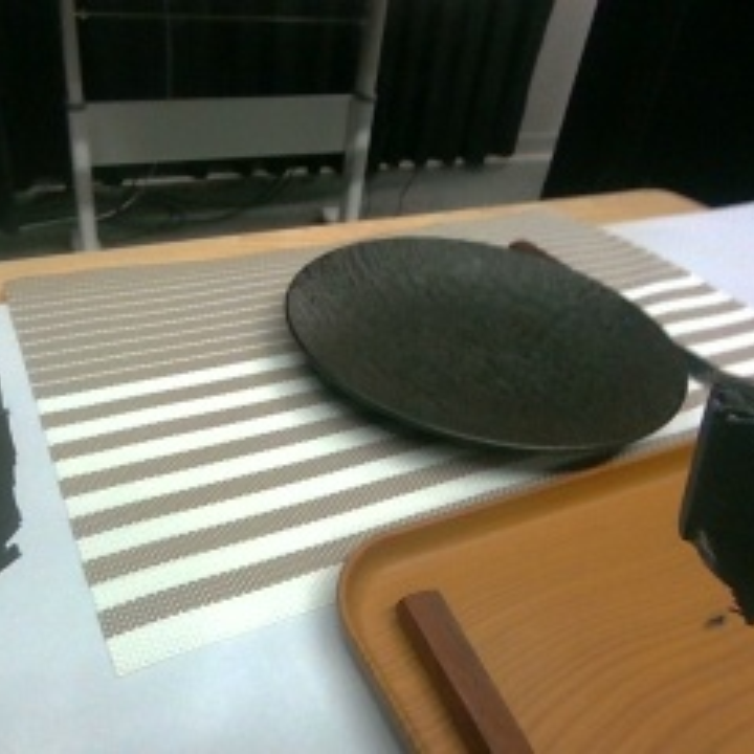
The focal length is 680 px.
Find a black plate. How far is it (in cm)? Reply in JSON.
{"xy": [460, 334], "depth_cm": 38.2}
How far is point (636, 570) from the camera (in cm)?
25.9
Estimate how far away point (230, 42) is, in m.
1.908
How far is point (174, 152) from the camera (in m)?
1.795
